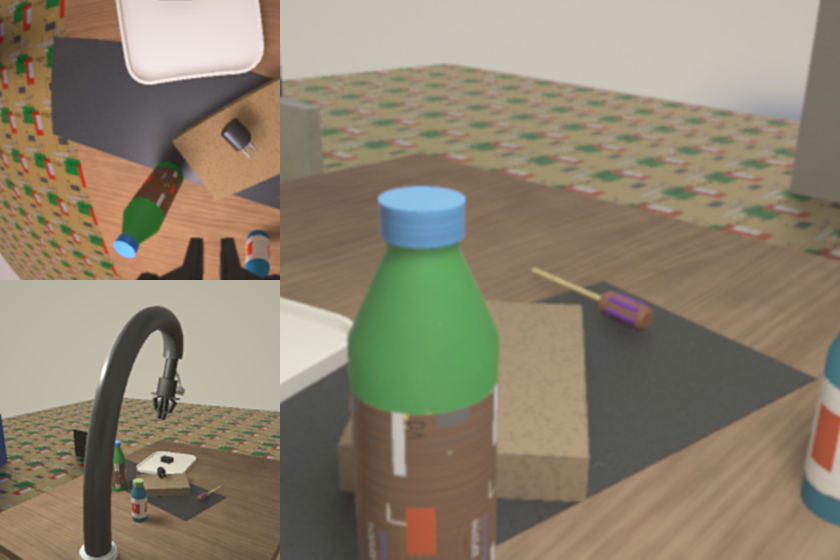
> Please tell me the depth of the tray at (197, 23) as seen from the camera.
Roughly 10.9 inches.
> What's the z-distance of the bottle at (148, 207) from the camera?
Roughly 11.1 inches.
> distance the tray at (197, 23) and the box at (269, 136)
Roughly 7.4 inches.
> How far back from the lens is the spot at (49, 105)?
Roughly 54.0 inches.
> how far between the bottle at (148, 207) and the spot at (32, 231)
Roughly 104.0 inches.
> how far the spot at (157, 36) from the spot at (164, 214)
Roughly 10.0 inches.
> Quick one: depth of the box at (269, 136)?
Roughly 10.3 inches.
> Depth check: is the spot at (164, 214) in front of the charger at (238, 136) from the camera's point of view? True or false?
False.
